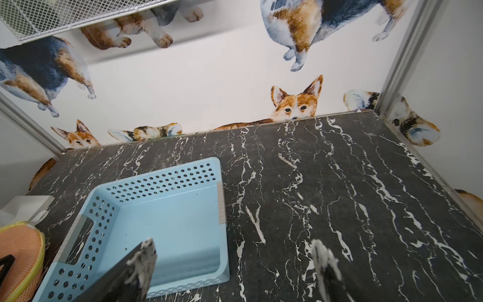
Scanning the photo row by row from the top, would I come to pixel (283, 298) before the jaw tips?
No.

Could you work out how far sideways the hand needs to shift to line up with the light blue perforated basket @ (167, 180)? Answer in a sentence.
Lining my fingers up with the light blue perforated basket @ (167, 180) takes a sideways move of 16.0 centimeters left.

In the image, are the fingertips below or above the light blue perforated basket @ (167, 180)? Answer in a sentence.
The fingertips appear below the light blue perforated basket @ (167, 180) in the image.

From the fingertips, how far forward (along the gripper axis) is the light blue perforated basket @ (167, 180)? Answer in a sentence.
Counting only the direction the gripper points, the light blue perforated basket @ (167, 180) is ahead of the jaw tips by 26.7 centimeters.

